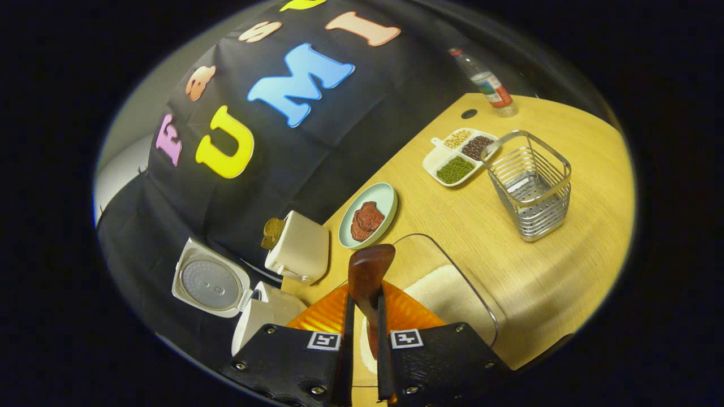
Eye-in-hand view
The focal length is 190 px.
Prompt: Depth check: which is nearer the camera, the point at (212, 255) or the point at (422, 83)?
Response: The point at (212, 255).

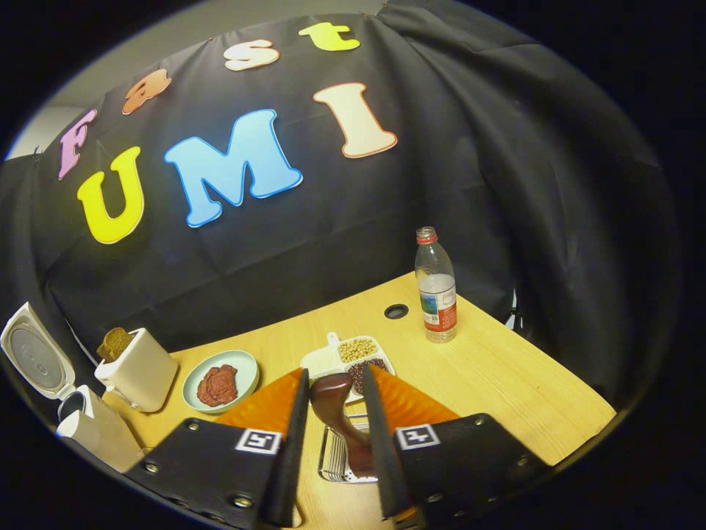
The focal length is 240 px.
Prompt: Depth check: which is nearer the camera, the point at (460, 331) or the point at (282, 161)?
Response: The point at (460, 331).

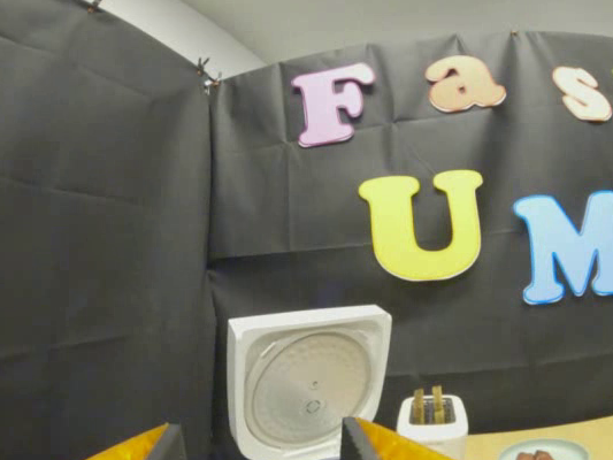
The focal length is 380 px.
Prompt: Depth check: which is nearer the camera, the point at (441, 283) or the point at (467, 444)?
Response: The point at (467, 444).

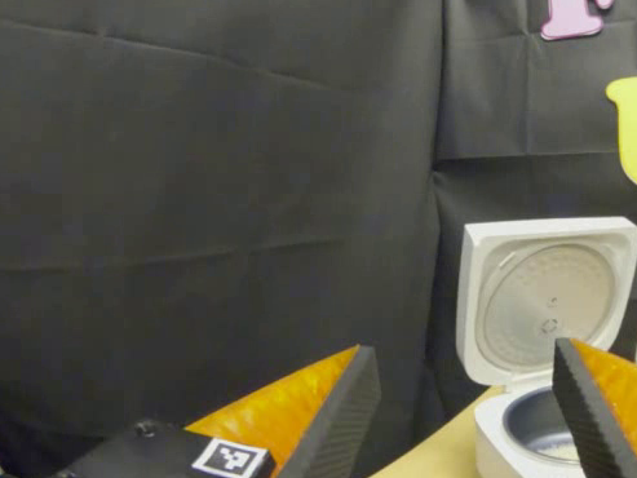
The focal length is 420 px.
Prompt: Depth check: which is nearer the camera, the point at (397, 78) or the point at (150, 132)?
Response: The point at (150, 132).

